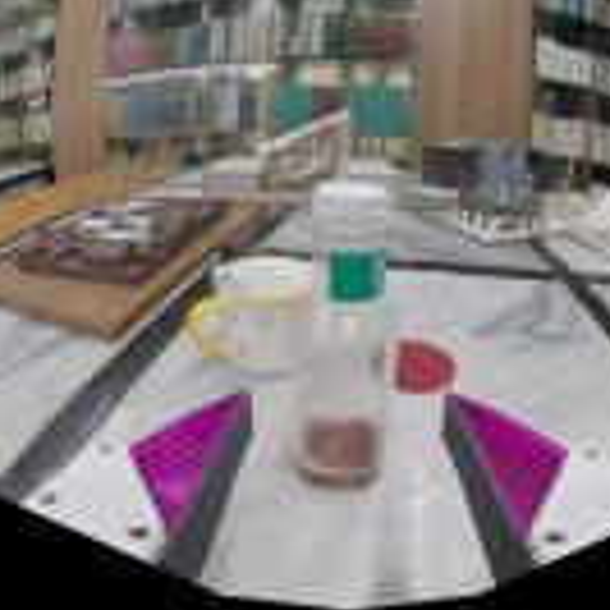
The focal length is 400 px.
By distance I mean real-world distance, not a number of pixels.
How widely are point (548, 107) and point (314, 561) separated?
2.920 m

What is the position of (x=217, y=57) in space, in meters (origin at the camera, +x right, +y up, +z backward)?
(-0.629, 1.608, -2.257)

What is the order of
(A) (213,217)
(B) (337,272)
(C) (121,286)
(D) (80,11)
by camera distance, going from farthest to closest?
(D) (80,11)
(A) (213,217)
(C) (121,286)
(B) (337,272)

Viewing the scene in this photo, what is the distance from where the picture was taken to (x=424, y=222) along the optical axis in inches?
35.38

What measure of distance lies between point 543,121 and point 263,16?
192.6cm

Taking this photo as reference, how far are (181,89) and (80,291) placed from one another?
96.32 inches

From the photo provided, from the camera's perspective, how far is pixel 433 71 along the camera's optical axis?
197.6 centimetres

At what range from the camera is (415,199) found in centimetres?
110.4

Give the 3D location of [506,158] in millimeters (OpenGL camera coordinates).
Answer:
(449, 320, -771)

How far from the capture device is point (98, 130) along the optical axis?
2.651m

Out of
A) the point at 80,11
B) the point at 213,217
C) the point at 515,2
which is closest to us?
the point at 213,217

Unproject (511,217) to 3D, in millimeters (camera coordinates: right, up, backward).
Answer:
(478, 193, -829)

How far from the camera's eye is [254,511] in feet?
0.830

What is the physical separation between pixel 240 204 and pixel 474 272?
0.611m

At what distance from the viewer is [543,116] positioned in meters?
1.943

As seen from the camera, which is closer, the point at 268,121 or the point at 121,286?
the point at 121,286

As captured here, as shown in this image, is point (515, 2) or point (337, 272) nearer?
point (337, 272)

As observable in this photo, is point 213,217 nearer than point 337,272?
No

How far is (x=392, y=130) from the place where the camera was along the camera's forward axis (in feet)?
7.370

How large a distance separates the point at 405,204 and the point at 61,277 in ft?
2.842

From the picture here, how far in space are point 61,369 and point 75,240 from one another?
334 millimetres

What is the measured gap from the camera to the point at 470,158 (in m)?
0.791

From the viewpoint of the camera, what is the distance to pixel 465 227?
2.709ft
